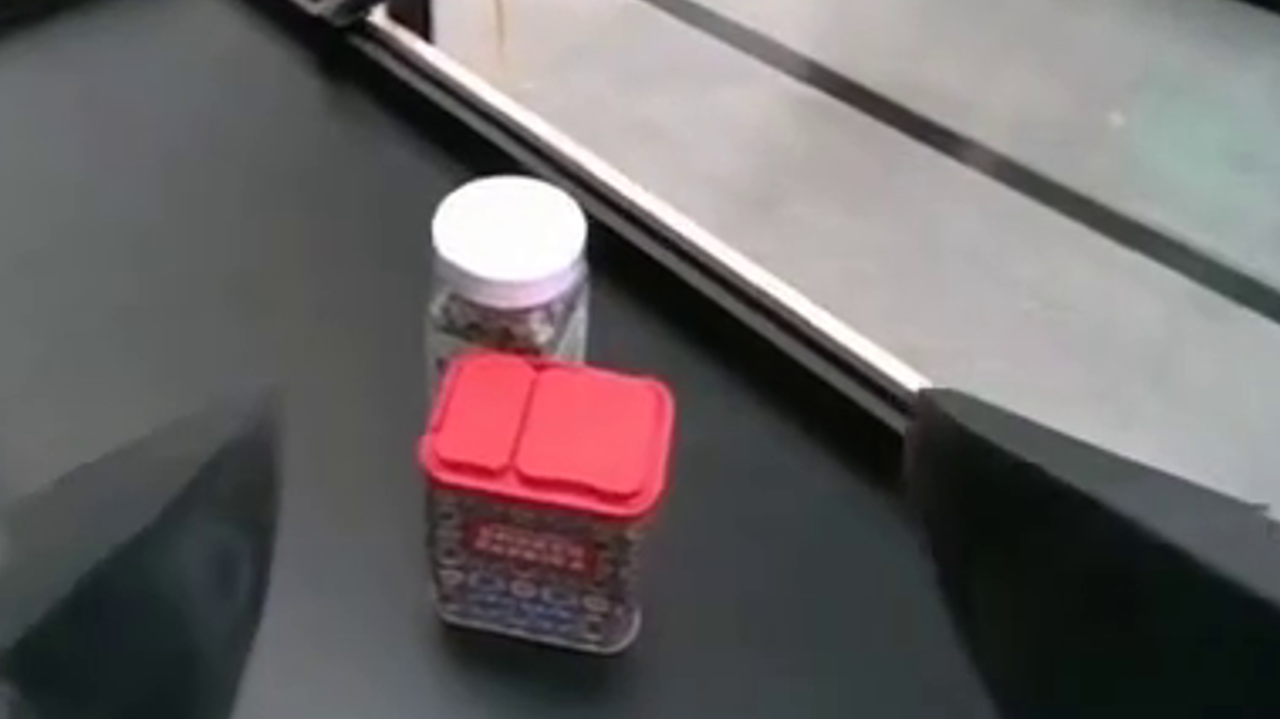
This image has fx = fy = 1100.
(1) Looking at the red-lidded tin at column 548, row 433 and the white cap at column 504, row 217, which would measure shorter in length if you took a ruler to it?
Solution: the white cap
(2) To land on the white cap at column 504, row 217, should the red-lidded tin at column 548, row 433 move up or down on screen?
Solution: up
